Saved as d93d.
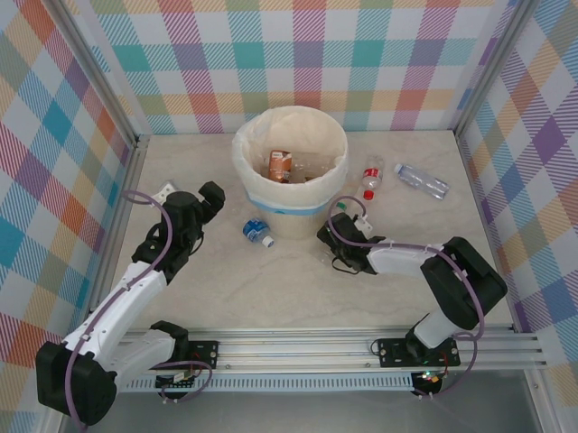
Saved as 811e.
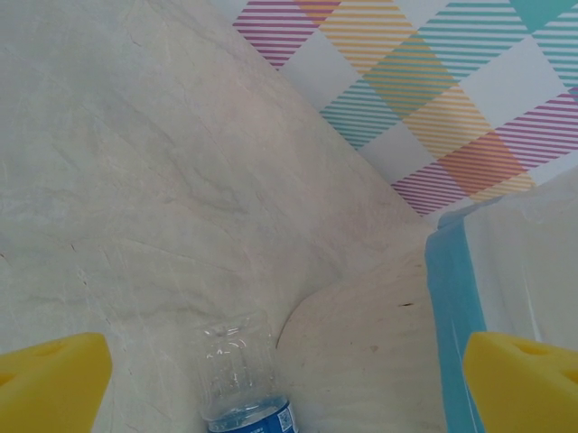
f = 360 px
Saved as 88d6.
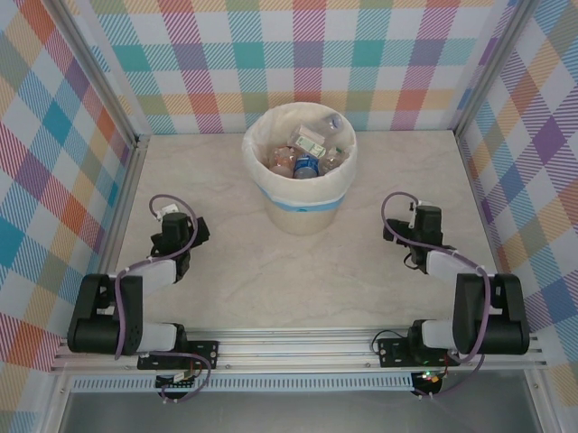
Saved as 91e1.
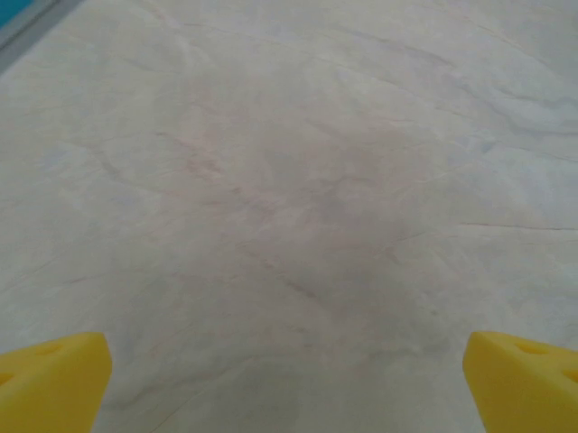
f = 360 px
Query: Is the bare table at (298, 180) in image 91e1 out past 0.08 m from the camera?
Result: Yes.
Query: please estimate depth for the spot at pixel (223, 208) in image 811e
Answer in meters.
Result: Close to 0.356 m.
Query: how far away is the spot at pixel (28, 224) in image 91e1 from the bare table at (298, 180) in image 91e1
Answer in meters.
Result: About 0.121 m apart.
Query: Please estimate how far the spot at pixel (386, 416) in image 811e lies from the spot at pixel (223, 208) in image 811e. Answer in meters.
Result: It comes to 0.229 m.
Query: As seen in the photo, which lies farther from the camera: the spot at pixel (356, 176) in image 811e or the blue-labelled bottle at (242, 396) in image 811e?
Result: The farther one is the spot at pixel (356, 176) in image 811e.
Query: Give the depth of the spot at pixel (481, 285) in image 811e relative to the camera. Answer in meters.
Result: It's 0.168 m away.
